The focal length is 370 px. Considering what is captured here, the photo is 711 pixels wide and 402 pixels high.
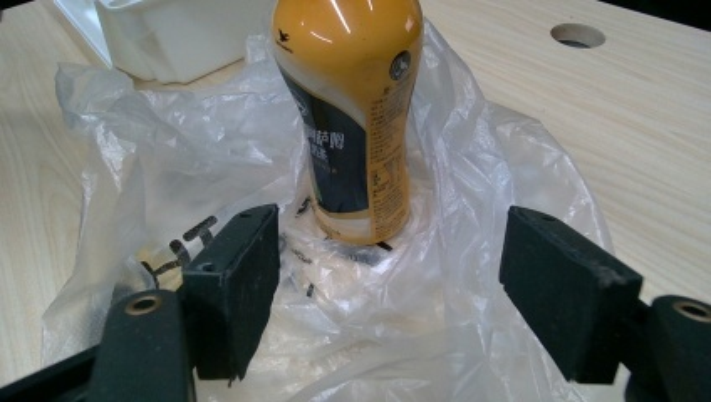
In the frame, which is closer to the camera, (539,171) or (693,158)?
(539,171)

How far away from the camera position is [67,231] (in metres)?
0.23

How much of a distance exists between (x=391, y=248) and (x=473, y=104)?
90 millimetres

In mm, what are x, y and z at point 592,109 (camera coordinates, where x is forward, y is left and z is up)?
(285, -187, 72)

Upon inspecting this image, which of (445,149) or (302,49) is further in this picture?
(445,149)

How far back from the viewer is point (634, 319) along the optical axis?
0.215 ft

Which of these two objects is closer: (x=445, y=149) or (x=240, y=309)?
(x=240, y=309)

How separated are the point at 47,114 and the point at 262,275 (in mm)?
354

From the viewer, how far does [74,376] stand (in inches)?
2.27

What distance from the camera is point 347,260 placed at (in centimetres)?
20.8

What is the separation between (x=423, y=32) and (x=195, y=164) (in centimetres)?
16.1

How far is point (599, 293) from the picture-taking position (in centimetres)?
6.5

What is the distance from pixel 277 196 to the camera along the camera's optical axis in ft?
0.75

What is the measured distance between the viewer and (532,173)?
0.634 feet

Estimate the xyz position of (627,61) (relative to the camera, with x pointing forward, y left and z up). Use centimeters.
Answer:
(32.6, -24.6, 12.6)

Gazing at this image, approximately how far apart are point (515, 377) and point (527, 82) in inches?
9.94

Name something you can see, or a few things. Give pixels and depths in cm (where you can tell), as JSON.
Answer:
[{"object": "crumpled clear plastic bag", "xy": [470, 218]}, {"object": "orange bottle", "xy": [356, 108], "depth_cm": 14.2}]

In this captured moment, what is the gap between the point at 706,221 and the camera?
0.21 metres
